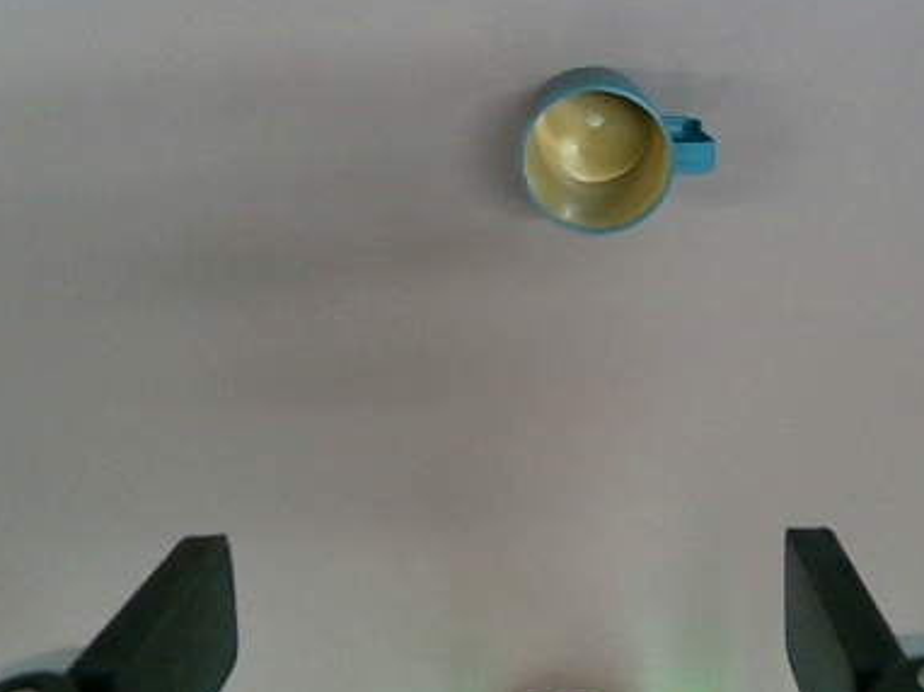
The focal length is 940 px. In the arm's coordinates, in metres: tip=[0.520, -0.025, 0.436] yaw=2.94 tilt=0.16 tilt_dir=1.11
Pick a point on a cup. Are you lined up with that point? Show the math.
Cup: pixel (601, 156)
Going straight down, the gripper lands at: (574, 118)
Error right in the picture ≈ 0.016 m
Error up in the picture ≈ -0.023 m
Picture right, in the arm's axes = (cos(yaw), sin(yaw)) = (cos(2.94), sin(2.94)) = (-0.980, 0.200)
Picture up, in the arm's axes = (-sin(yaw), cos(yaw)) = (-0.200, -0.980)
Move = error right × picture right + error up × picture up = 0.016 × (-0.980, 0.200) + (-0.023) × (-0.200, -0.980) = (-0.011, 0.026) m
Target = tip + move = (0.520, -0.025) + (-0.011, 0.026) = (0.509, 0.001) m
Length of the move = √((-0.011)² + 0.026²) = 0.028 m
Lined up (within 0.02 m)? 0.028 ≥ 0.02, so no
